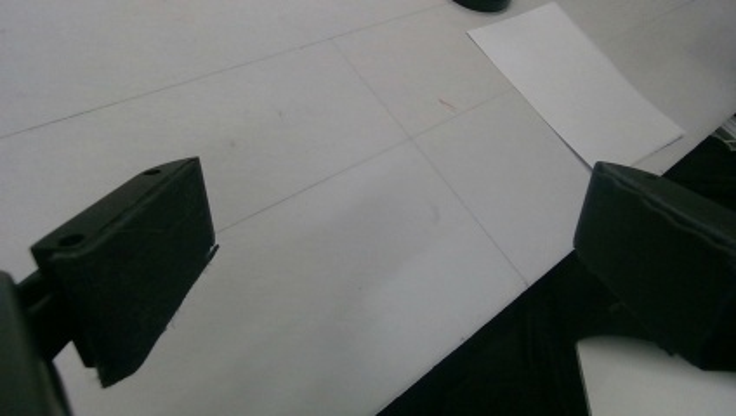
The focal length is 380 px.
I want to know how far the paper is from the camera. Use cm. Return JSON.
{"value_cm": 28.6}
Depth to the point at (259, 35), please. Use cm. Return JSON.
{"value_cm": 24.1}
